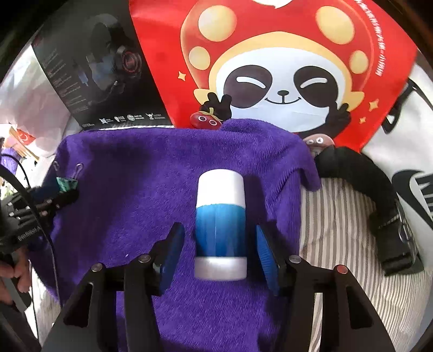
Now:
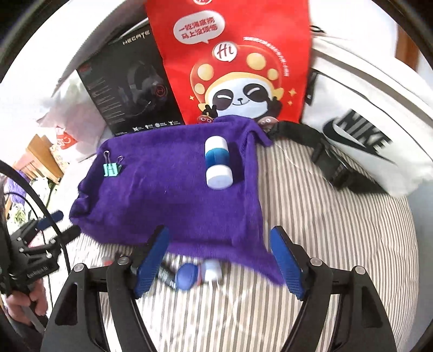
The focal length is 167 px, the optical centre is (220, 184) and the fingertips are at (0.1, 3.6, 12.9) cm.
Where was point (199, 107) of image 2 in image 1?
[195, 96]
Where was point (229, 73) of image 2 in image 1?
[273, 33]
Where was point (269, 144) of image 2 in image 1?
[318, 188]
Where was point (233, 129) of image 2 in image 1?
[261, 153]
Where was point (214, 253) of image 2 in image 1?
out of view
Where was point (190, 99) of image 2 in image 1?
[180, 79]
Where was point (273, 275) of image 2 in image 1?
out of view
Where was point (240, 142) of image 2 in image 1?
[271, 184]
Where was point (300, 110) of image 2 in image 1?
[370, 135]
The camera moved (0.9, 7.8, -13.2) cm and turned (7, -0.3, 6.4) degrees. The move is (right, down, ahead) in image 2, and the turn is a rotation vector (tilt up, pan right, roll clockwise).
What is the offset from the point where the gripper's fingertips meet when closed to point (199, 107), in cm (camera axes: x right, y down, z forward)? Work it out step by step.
Match in image 1: (195, 96)
Lens distortion: too large to triangulate
Depth by eye ≈ 27.1 cm
Right of the camera ≈ -3.7 cm
Down from the camera ≈ -13.6 cm
From the fingertips = (right, down, depth) - fingertips = (-3.7, -13.6, 27.1) - (0.1, 3.6, 12.9) = (-3.8, -17.2, 14.2) cm
Between the fingers? no
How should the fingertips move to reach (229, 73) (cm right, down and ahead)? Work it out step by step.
Match in image 1: (273, 33)
Lens distortion: too large to triangulate
Depth by eye ≈ 21.3 cm
Right of the camera ≈ 1.5 cm
Down from the camera ≈ -16.8 cm
From the fingertips = (right, down, depth) - fingertips = (1.5, -16.8, 21.3) - (0.1, 3.6, 12.9) = (1.4, -20.4, 8.4) cm
Between the fingers? no
